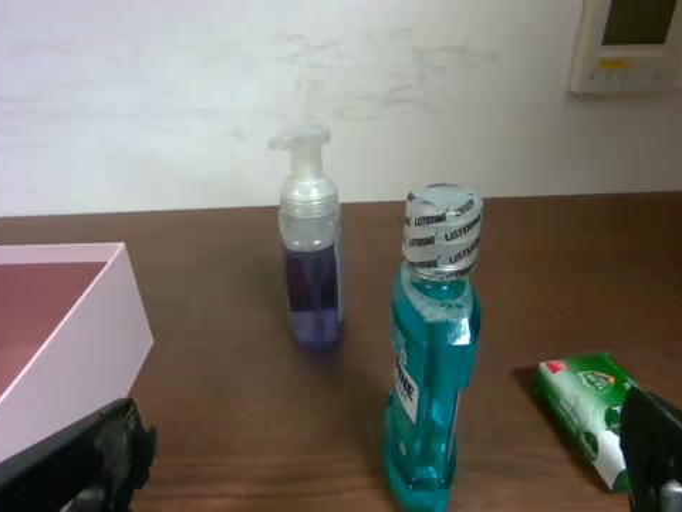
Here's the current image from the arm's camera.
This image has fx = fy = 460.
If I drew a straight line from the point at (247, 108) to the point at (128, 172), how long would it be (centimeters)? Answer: Around 17.8 cm
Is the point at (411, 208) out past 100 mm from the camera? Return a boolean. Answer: True
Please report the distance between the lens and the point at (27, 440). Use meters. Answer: Around 0.224 m
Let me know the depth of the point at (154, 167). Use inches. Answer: Around 23.6 in
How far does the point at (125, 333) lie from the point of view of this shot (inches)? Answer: Around 13.2 in
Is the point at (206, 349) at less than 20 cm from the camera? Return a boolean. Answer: False
